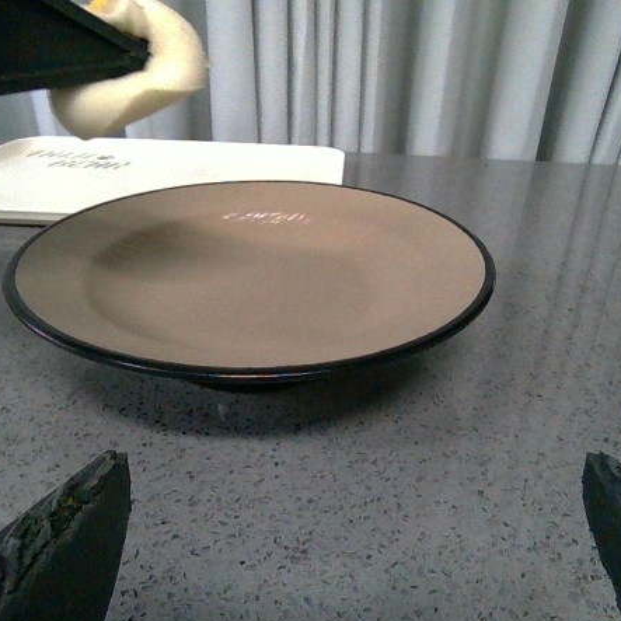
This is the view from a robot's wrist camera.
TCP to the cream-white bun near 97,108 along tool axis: 168 mm
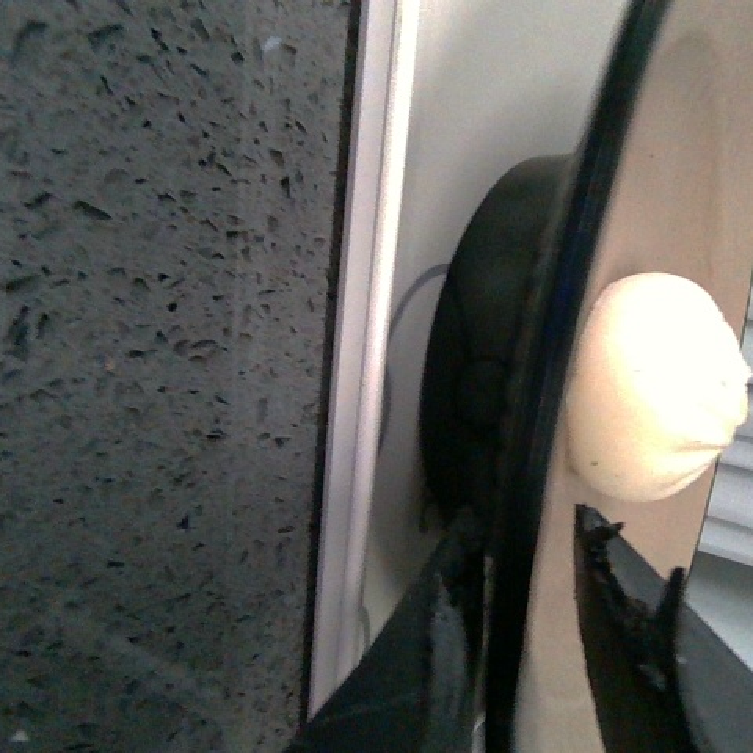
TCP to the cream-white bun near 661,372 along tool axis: 45 mm
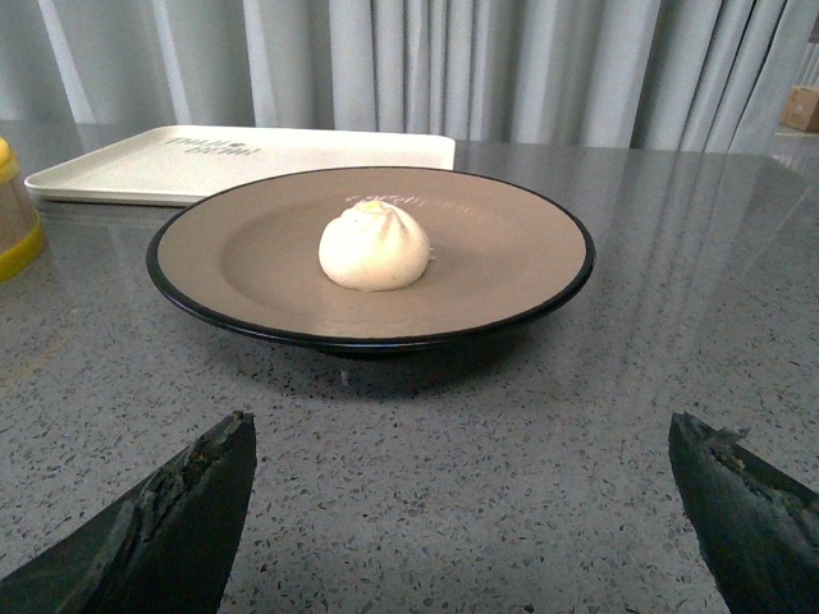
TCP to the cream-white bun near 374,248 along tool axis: 154 mm
